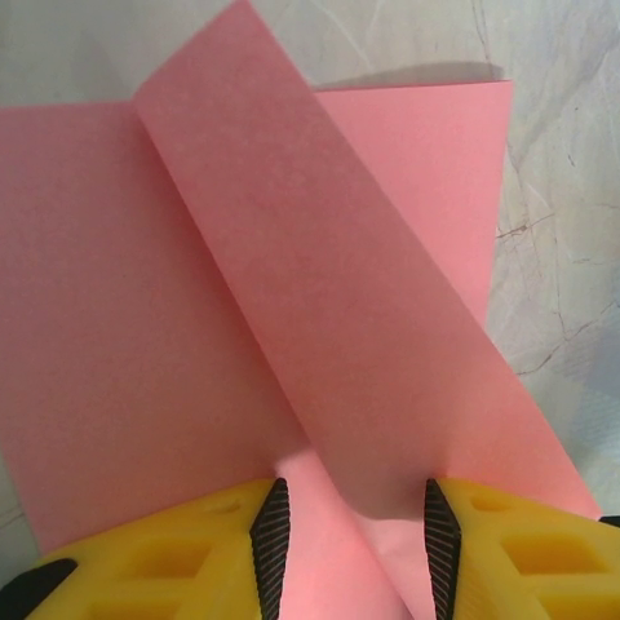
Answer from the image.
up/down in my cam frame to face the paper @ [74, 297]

Up

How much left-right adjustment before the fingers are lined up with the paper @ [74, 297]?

Left by 3.3 cm

